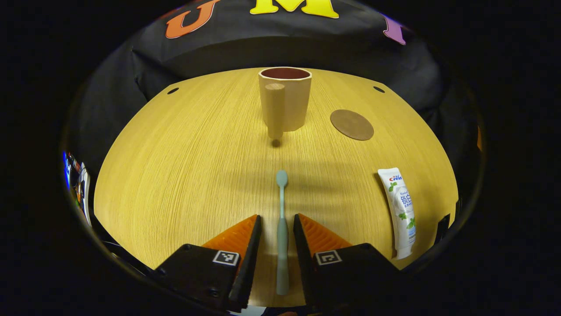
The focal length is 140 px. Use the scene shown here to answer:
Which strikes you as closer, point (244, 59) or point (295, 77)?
point (295, 77)

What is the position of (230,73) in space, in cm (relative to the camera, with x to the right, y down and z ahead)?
(-17.0, -34.4, 37.2)

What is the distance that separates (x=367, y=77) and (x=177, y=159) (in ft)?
2.358

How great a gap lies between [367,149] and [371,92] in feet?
0.948

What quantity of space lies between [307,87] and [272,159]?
0.115 meters

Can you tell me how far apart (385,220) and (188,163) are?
27.8 cm

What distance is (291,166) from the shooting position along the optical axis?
16.8 cm

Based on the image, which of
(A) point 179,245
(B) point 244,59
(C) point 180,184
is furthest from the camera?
(B) point 244,59

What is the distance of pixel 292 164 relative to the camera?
0.169 m

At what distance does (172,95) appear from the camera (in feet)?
1.020

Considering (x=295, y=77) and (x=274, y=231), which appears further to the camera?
(x=295, y=77)

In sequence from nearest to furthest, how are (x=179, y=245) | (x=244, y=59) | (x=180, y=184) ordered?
(x=179, y=245) < (x=180, y=184) < (x=244, y=59)

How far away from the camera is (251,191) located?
0.493 feet

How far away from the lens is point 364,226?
0.406ft

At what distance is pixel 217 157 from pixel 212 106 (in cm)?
15.4

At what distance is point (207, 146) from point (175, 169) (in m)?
0.062

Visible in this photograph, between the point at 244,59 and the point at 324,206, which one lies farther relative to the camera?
the point at 244,59

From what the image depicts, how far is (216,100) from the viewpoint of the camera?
26.0cm

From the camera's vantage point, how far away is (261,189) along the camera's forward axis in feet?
0.498

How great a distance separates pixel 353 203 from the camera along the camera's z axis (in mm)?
140

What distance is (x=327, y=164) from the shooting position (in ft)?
0.554

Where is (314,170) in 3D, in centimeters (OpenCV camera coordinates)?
(4.1, 1.2, 16.4)

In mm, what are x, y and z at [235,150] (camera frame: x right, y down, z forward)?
(-60, -17, 181)
